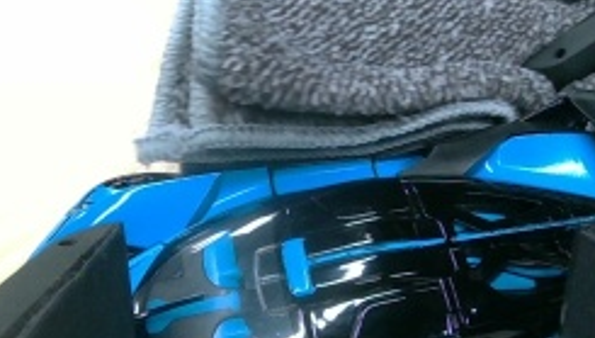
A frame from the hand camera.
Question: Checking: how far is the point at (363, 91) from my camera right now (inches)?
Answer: 5

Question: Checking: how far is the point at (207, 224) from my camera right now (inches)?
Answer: 4

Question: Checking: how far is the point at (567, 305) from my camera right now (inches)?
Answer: 4

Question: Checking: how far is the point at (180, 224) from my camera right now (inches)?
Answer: 4

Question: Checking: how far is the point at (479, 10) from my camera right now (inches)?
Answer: 6

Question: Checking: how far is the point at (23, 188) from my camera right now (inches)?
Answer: 6

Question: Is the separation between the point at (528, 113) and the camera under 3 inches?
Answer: no

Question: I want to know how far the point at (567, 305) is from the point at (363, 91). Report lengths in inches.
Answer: 2

